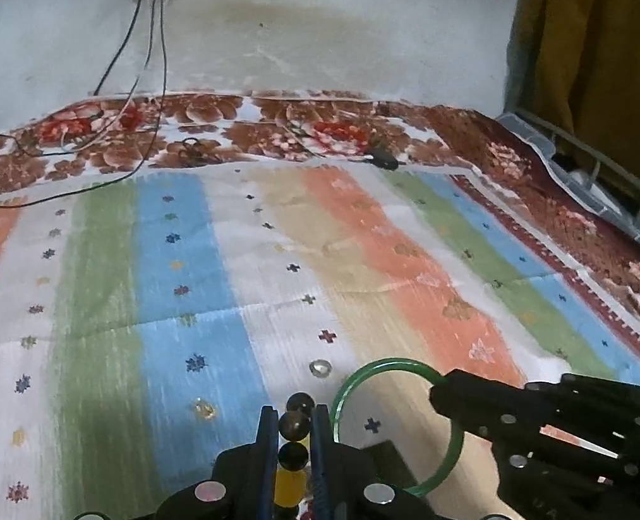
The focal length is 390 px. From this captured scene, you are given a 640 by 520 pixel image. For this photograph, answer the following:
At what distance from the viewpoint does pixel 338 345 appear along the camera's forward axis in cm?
41.0

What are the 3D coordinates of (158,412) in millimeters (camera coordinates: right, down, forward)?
(-145, 133, 306)

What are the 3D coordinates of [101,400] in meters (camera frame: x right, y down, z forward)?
(-0.201, 0.123, 0.299)

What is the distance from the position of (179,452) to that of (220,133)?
2.438 feet

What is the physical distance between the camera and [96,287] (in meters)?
0.42

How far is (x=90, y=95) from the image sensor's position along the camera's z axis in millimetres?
813

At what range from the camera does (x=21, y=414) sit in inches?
10.24

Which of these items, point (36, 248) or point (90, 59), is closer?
point (36, 248)

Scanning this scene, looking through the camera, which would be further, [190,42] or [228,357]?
[190,42]

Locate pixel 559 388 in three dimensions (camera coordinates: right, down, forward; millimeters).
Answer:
(124, 60, 164)

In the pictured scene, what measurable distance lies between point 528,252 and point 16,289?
868 millimetres

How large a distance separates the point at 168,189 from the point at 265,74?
51.7 centimetres

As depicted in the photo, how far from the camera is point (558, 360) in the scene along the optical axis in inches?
17.86

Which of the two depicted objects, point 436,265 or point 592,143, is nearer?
point 436,265

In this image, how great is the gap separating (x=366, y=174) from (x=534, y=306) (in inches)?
17.26

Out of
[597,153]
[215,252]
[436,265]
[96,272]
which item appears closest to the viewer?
[96,272]

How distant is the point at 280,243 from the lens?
0.55 metres

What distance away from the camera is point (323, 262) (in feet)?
1.72

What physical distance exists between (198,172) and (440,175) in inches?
22.42

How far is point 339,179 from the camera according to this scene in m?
0.77

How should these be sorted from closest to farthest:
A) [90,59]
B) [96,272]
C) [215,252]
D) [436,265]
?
[96,272], [215,252], [436,265], [90,59]

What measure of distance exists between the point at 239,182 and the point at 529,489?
2.212ft

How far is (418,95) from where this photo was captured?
1155 millimetres
